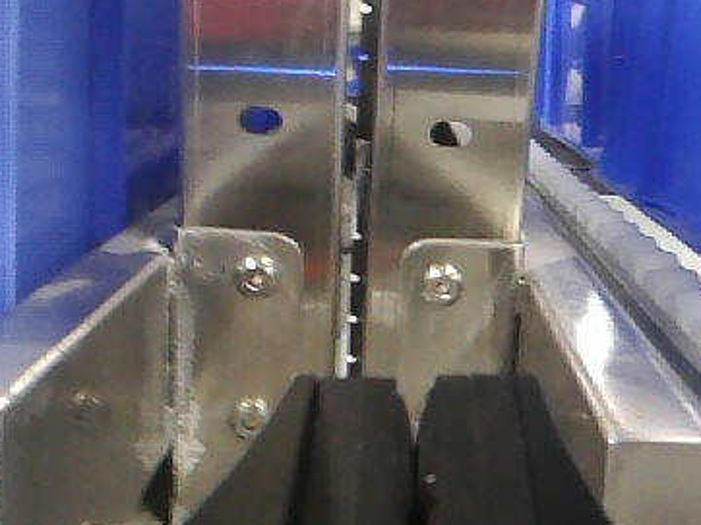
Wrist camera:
The spot at pixel (215, 245) or the spot at pixel (626, 229), farther from camera?
Answer:
the spot at pixel (626, 229)
Checking: how far is the spot at pixel (80, 365) from my camera right now, in cm?
Answer:
23.9 centimeters
Distance of the spot at pixel (626, 229) relative to the spot at pixel (206, 154), in cm?
Answer:
31.4 centimeters
